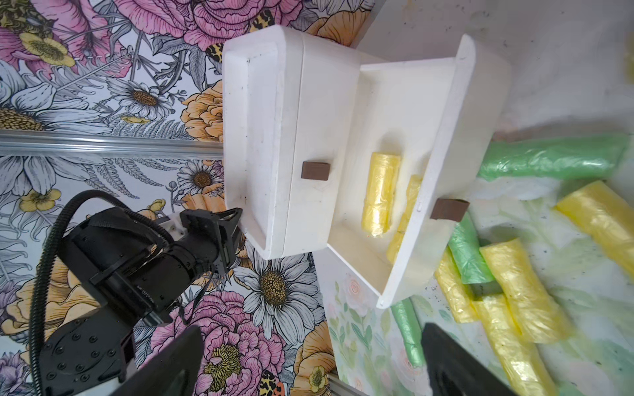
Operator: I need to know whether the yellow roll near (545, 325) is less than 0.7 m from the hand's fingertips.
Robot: Yes.
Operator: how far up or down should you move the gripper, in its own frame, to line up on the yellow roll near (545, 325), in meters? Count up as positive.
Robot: -0.117
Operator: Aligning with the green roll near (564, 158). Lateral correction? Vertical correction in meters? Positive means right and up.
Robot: [0.235, 0.033]
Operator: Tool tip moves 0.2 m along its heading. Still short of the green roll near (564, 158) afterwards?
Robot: No.
